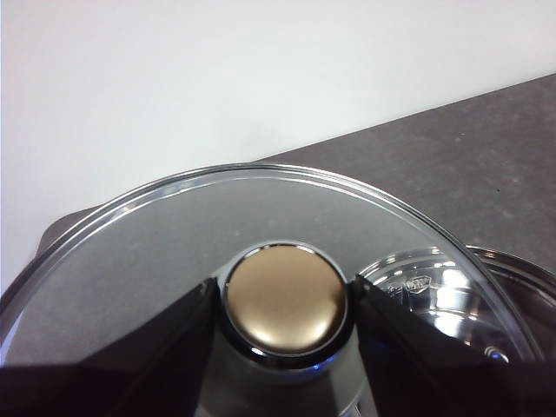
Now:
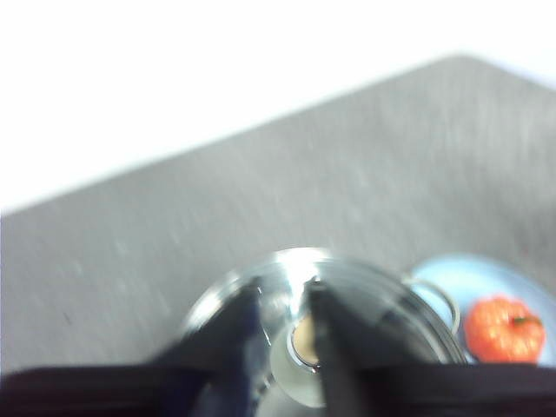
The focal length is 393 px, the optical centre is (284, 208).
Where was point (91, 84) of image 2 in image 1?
[261, 80]
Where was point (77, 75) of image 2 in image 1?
[251, 72]
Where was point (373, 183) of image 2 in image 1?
[529, 182]
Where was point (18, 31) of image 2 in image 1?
[212, 34]
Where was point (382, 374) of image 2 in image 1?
on the gripper
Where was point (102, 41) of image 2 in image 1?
[275, 42]
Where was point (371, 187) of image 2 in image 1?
[525, 185]
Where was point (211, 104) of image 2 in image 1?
[360, 99]
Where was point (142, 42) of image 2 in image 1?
[307, 41]
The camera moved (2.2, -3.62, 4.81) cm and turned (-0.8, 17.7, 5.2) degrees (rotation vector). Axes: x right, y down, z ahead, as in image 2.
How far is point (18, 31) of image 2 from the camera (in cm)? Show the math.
Match in image 1: (212, 34)
Lens distortion: small
With the camera's turn undone = (212, 34) rotated by (0.8, -17.7, -5.2) degrees = (55, 20)
Parallax in x = 55 - 18 = 37 px
Pixels from centre = 55 - 284 = -229 px
Depth = (focal length · move right - pixels from centre · move ahead) / parallax = (393 · 2.2 - (-229) · 4.81) / 37 = (864.6 - (-1101.49)) / 37 = 1966.09 / 37 = 53.1 cm
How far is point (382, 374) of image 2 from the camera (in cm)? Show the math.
Match in image 1: it moves with the camera, so can't triangulate
Depth ≈ 6.2 cm
